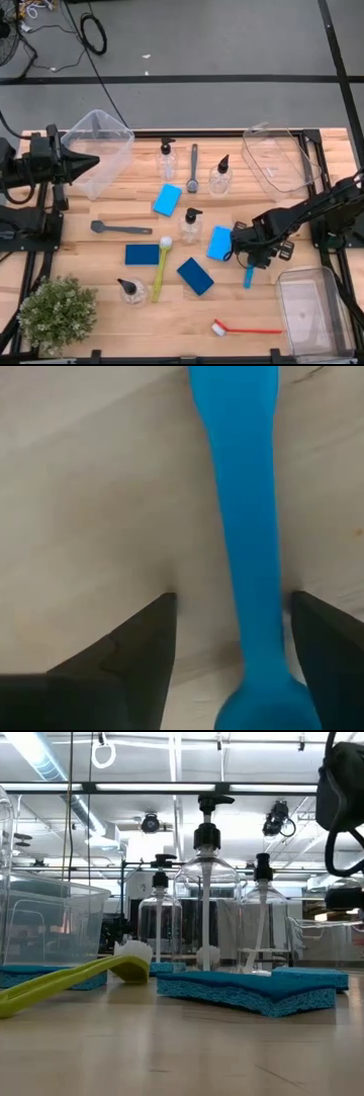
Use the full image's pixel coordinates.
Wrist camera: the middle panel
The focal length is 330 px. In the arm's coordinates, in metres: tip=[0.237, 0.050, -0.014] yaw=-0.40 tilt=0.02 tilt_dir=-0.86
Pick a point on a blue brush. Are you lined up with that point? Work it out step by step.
Blue brush: pixel (240, 518)
Going straight down, the gripper lands at: (236, 605)
Offset right in the image: about -0.001 m
Offset up in the image: about 0.032 m
Image right, in the arm's axes = (cos(yaw), sin(yaw)) = (cos(-0.40), sin(-0.40)) = (0.921, -0.389)
Image up, in the arm's axes = (-sin(yaw), cos(yaw)) = (0.389, 0.921)
Move = offset right * image right + offset up * image up = -0.001 * (0.921, -0.389) + 0.032 * (0.389, 0.921) = (0.012, 0.030) m
Goal = tip + move = (0.237, 0.050) + (0.012, 0.030) = (0.249, 0.080) m
Length of the move = sqrt(0.012^2 + 0.030^2) = 0.032 m
Lined up (within 0.02 m)? 0.032 >= 0.02, so no
